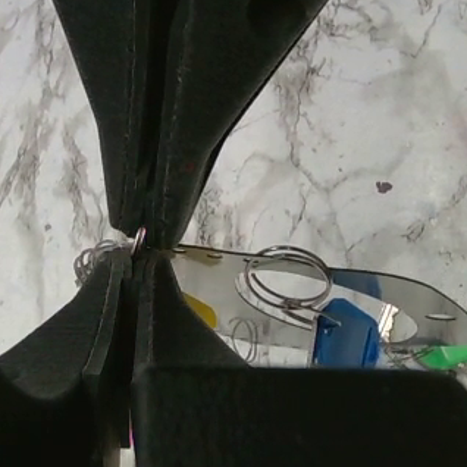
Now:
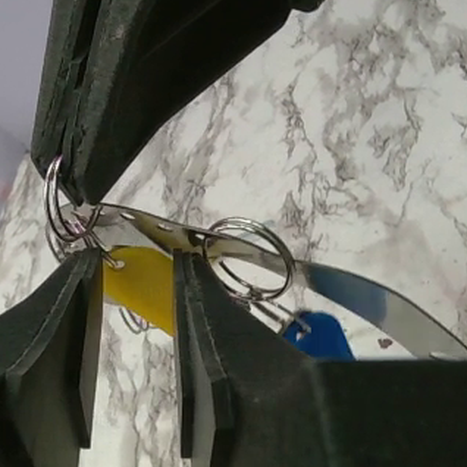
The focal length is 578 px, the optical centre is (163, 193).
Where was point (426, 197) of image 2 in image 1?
[456, 24]
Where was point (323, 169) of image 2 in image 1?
out of view
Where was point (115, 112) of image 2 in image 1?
moved
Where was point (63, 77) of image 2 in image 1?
moved
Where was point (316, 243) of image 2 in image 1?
[317, 68]
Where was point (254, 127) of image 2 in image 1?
out of view
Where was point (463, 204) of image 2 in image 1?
out of view
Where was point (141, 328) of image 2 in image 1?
hidden
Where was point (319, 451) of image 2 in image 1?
on the gripper
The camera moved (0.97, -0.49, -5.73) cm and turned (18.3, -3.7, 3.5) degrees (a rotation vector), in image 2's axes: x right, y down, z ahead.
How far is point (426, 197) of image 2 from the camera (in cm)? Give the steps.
Match in image 1: (456, 24)
Lens distortion: small
Without the rotation = (456, 24) rotated by (-18.3, 3.7, -3.5) degrees = (485, 192)
Disparity in x = 485 − 426 = 59 px
Pixels from centre = 485 − 163 = 322 px
Depth = (focal length × move right − pixels from centre × move ahead) ÷ disparity = (578 × 0.97 − 322 × (-5.73)) ÷ 59 = (560.66 − (-1845.06)) ÷ 59 = 2405.72 ÷ 59 = 40.8 cm
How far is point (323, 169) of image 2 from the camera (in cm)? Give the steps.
Match in image 1: out of view, so can't triangulate
Depth by eye ≈ 49.4 cm
